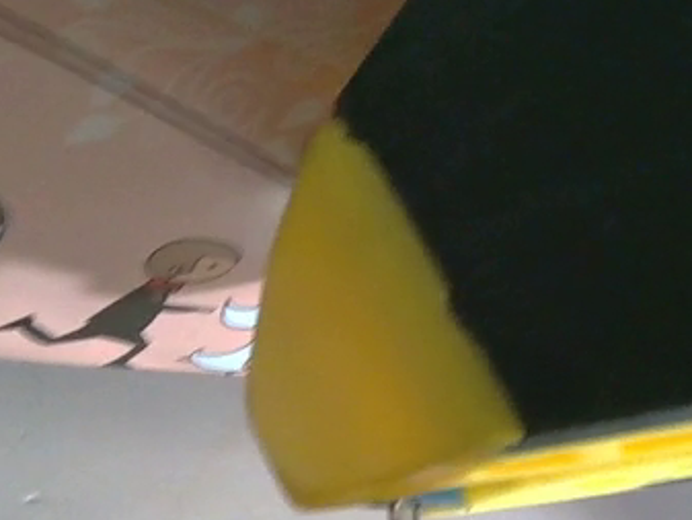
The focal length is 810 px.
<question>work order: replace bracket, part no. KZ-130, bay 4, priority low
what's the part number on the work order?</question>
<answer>the part number is KZ-130.</answer>
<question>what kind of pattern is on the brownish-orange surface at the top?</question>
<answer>it has a faint, swirly floral-looking pattern.</answer>
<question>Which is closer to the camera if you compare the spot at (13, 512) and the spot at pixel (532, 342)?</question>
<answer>The spot at pixel (532, 342)</answer>
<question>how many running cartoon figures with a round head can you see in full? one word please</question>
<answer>one</answer>
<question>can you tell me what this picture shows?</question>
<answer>it's a blurry close-up of a big black and yellow object in front of a pinkish surface with a cartoon figure that looks like it's running.</answer>
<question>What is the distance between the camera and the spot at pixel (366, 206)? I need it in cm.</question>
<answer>7.1 centimetres</answer>
